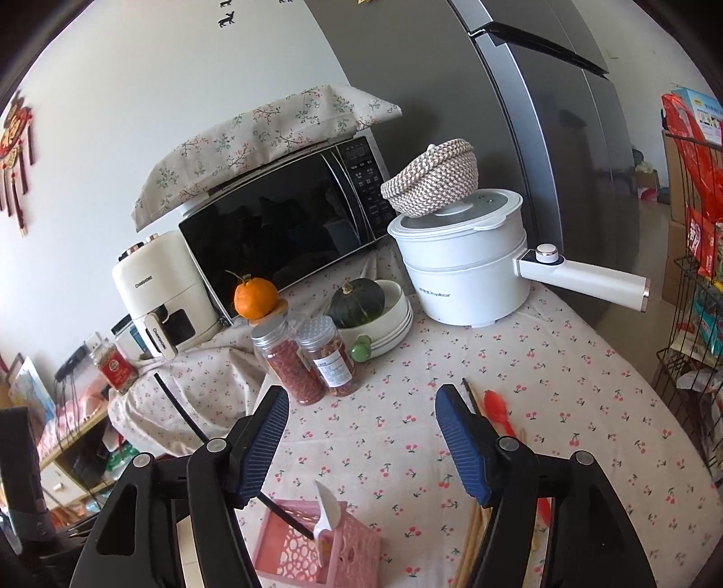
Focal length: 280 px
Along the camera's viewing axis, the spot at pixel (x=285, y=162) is 49.2cm out.
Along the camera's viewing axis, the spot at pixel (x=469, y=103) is 41.8cm out.
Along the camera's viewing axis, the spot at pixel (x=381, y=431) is 34.3cm out.
